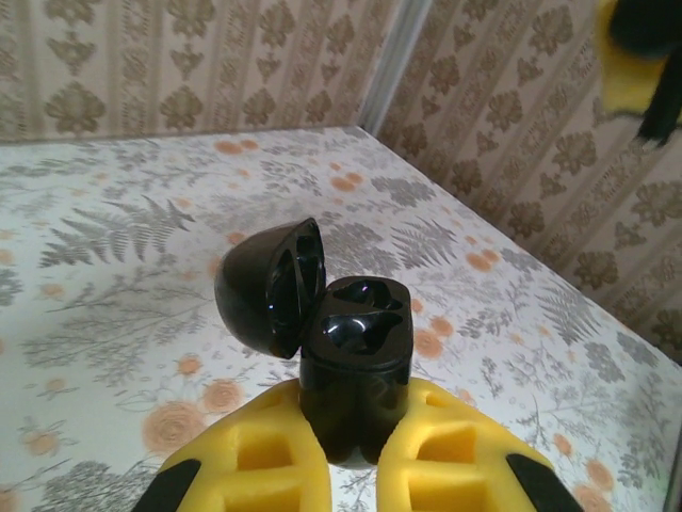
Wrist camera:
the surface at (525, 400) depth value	17.1 in
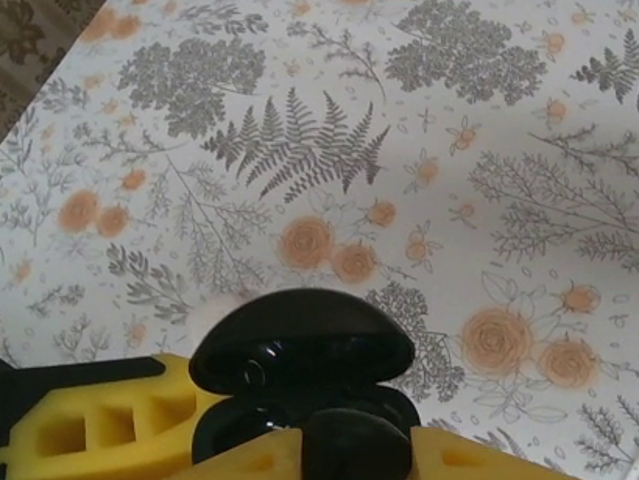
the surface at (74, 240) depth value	20.1 in
